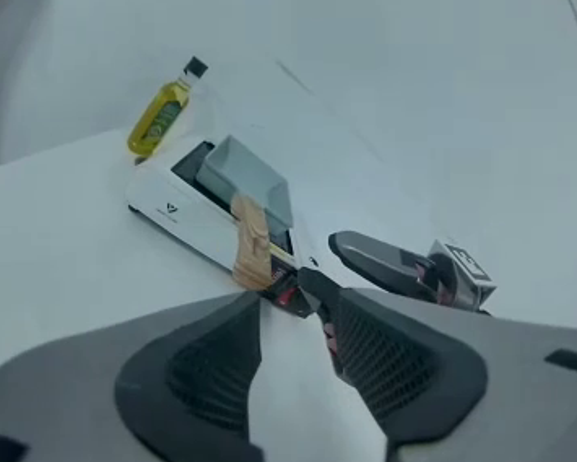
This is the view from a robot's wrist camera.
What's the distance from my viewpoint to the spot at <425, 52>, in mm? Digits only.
443
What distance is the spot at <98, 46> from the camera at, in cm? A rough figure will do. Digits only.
37
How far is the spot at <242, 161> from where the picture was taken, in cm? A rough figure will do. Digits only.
50
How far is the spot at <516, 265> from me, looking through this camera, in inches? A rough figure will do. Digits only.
36
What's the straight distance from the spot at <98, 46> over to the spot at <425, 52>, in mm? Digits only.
778
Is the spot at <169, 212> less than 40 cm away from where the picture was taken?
Yes.
